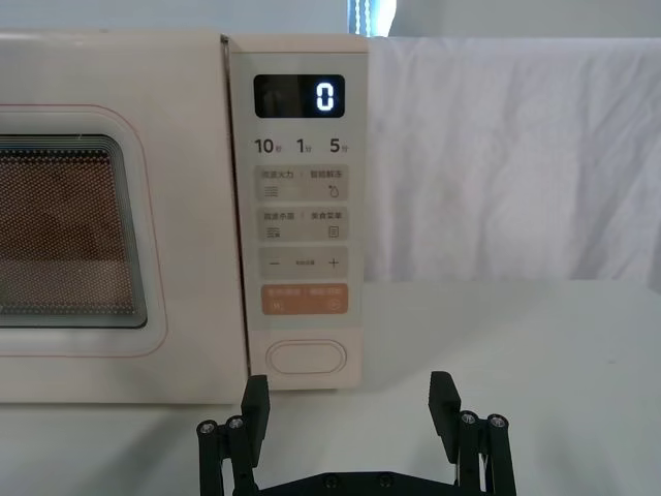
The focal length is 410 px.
**Would you say pixel column 491, row 475 is behind pixel column 636, row 125, depth-wise, from the camera's view?**
Nope

**Tell me how far into the scene pixel column 328, row 346 sits, measured from the camera. I need it in inches. Number only.**
11.5

**How far is pixel column 295, row 228 from me, looking through this camera in inches? Number only.**
10.3

**Which sits further from the lens, pixel column 569, row 192 or pixel column 302, row 155?**
pixel column 569, row 192

**Calculate the distance from pixel column 569, row 192 to pixel column 491, row 475. I need it in inches. Number only.**
22.0

